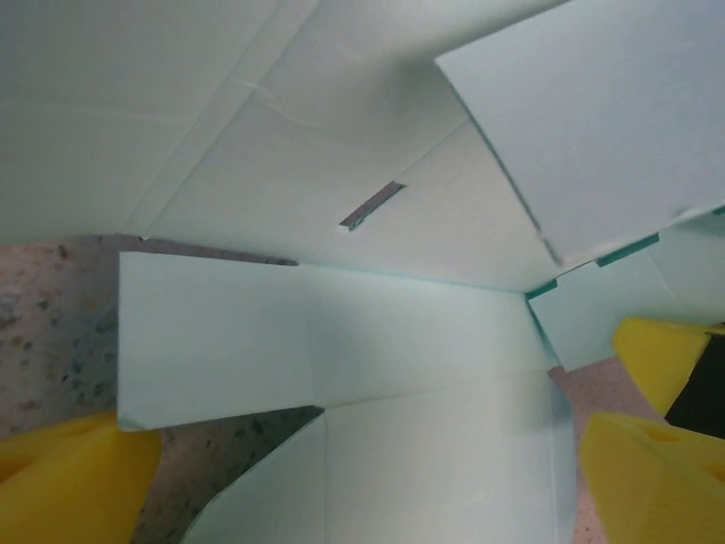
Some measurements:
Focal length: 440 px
<question>Who is nearer to the camera, point 212,70 or the flat panel @ 431,455?</question>
<answer>Point 212,70</answer>
<question>does point 527,255 exceed 23 centimetres in distance from the camera
Answer yes or no.</question>
<answer>No</answer>
<question>Between point 355,287 and the flat panel @ 431,455, how far is it?</question>
<answer>6 centimetres</answer>
<question>I'm trying to tell which is farther from the camera, point 177,187 or point 539,455.</question>
<answer>Point 539,455</answer>
<question>Quick one: point 355,287 or point 580,502, which is farther out from the camera?</question>
<answer>Point 580,502</answer>
